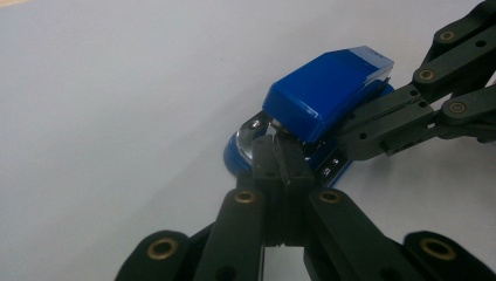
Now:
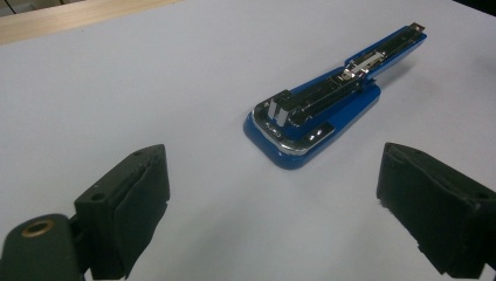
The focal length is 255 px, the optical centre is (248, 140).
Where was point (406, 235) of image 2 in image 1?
out of view
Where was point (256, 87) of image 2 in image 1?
[236, 93]
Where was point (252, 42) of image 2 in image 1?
[223, 32]
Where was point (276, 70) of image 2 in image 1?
[259, 69]
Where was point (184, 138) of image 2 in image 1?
[134, 185]
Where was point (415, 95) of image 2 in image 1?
hidden
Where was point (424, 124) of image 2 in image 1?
hidden
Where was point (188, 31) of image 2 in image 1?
[135, 18]
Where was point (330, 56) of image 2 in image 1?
[322, 47]
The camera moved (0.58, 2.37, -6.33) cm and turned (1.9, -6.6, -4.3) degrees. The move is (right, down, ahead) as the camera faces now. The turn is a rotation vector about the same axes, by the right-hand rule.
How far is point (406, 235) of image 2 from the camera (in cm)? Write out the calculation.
Same point in image 1: out of view, so can't triangulate
Estimated depth ≈ 16.2 cm
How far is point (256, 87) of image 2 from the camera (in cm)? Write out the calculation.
Same point in image 1: (236, 93)
Lens distortion: small
Without the rotation = (236, 93) rotated by (-1.9, 6.6, 4.3) degrees = (269, 102)
Shift in y = 102 - 87 = 15 px
Pixels from centre = 102 - 140 = -38 px
Depth = (focal length · move down - pixels from centre · move ahead) / shift = (255 · 2.37 - (-38) · (-6.33)) / 15 = (604.35 - 240.54) / 15 = 363.81 / 15 = 24.3 cm
